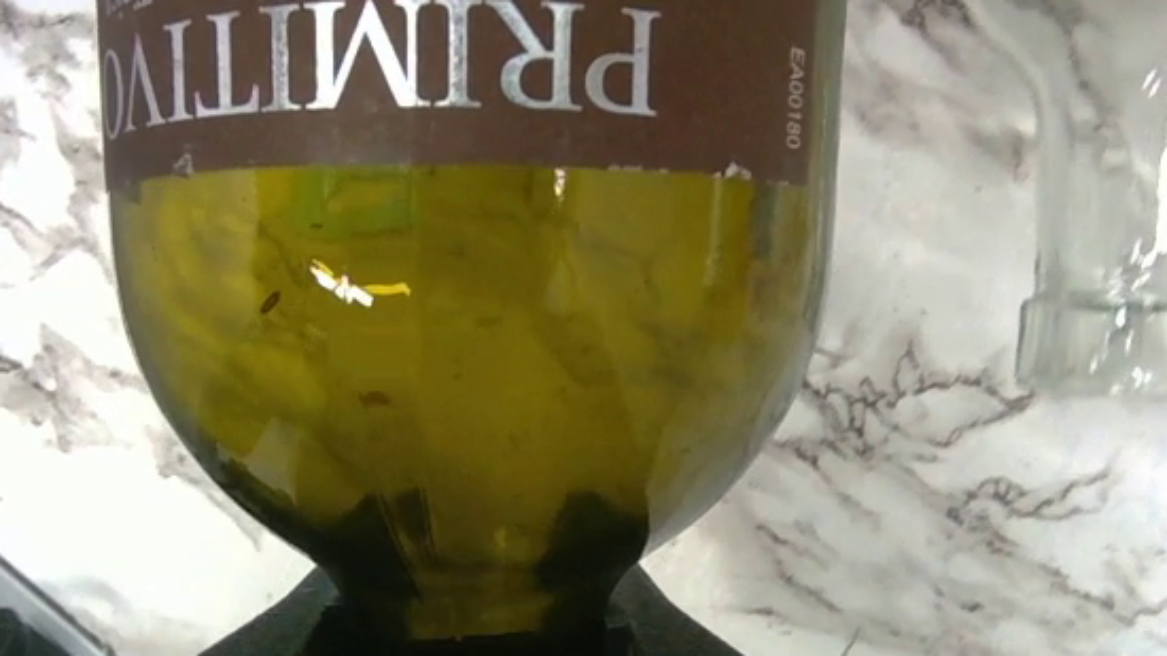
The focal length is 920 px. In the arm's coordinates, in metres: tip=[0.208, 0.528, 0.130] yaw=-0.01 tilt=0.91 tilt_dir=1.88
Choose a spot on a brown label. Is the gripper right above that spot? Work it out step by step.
Brown label: pixel (573, 41)
Where the gripper would land: (660, 490)
Error right in the picture ≈ 0.035 m (as if seen from straight overhead; perspective puts the point's pixel left of the landing spot)
Error up in the picture ≈ 0.053 m
Picture right, in the arm's axes = (cos(yaw), sin(yaw)) = (cos(-0.01), sin(-0.01)) = (1.000, -0.010)
Picture up, in the arm's axes = (-sin(yaw), cos(yaw)) = (0.010, 1.000)
Move = error right * picture right + error up * picture up = 0.035 * (1.000, -0.010) + 0.053 * (0.010, 1.000) = (0.036, 0.053) m
New position = tip + move = (0.208, 0.528) + (0.036, 0.053) = (0.244, 0.581) m
Distance to move = sqrt(0.036^2 + 0.053^2) = 0.064 m
Lined up (within 0.02 m)? 0.064 >= 0.02, so no
